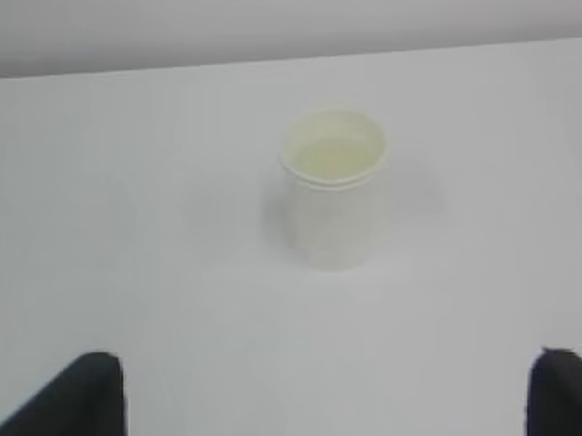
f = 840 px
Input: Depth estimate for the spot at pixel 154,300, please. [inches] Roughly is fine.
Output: 21 inches
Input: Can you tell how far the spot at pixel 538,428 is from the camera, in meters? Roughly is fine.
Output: 0.11 meters
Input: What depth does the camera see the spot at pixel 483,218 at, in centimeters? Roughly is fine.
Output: 56 centimeters
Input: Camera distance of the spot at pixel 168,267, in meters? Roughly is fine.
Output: 0.54 meters
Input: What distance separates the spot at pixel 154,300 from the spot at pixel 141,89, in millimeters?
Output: 237 millimeters
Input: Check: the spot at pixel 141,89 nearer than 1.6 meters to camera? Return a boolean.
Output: true
